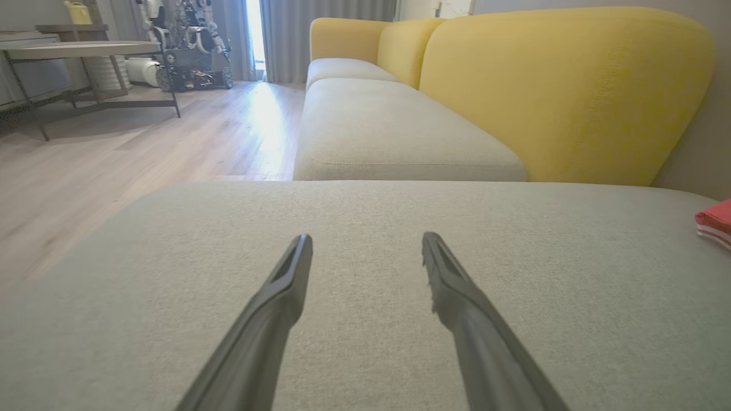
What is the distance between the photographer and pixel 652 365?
0.20 meters

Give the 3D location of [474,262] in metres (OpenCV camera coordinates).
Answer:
(0.111, 0.046, 0.281)

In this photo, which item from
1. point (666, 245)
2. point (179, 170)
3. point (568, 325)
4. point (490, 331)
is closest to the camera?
point (490, 331)

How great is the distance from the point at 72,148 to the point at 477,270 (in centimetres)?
202.5

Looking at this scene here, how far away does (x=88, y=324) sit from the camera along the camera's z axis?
211 millimetres

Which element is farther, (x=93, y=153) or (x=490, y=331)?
(x=93, y=153)

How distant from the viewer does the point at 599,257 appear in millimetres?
296

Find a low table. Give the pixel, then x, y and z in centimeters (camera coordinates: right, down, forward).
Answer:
(80, 52), at (-154.6, -89.7, 141.8)

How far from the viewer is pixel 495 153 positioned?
0.69m

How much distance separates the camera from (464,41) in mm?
1071

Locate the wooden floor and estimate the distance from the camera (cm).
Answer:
(115, 166), 125.7 cm

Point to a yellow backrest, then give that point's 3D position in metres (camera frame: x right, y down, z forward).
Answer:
(559, 85), at (0.454, -0.306, 0.634)

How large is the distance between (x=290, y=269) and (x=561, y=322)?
246 mm

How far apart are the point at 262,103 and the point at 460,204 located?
2.53 meters

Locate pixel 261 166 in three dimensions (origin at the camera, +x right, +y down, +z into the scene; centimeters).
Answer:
(-51.1, -25.1, 137.9)

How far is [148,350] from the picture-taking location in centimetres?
19.5

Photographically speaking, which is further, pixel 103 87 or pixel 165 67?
pixel 165 67

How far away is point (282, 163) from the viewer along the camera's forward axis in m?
1.44

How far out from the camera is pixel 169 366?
7.34 inches

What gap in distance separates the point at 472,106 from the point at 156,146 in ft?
5.20
